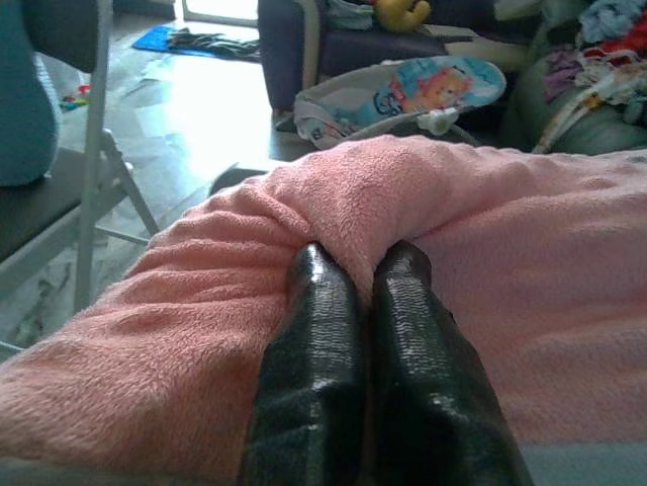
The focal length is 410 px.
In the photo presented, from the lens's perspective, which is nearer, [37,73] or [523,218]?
[523,218]

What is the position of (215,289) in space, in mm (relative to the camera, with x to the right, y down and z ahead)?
(-28, 12, 105)

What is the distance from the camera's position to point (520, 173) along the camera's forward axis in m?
0.128

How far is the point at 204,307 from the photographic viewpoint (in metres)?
0.097

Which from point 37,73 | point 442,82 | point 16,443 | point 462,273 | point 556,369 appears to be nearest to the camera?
point 16,443

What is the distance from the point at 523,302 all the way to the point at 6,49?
0.679 metres

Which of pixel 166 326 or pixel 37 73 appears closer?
pixel 166 326

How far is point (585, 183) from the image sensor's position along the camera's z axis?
0.137 metres

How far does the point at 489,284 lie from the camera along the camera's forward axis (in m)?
0.108

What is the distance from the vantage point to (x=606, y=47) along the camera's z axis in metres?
1.044

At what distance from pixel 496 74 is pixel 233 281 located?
4.431ft

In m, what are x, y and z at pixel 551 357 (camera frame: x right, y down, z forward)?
(0.049, 0.025, 0.089)

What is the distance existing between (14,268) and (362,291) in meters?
0.603

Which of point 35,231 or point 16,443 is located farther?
point 35,231

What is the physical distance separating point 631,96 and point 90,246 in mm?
1146

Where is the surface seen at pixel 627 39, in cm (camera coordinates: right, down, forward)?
(74.6, -50.1, 101.6)

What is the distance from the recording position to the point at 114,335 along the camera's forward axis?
0.088 m

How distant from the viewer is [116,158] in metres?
0.636

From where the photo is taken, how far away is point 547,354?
3.54 inches

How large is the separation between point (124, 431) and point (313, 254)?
4.6 centimetres

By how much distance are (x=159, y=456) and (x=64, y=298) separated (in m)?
1.051

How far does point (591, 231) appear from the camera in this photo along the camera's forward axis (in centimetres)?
10.9

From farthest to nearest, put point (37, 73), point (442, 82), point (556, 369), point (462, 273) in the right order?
1. point (442, 82)
2. point (37, 73)
3. point (462, 273)
4. point (556, 369)
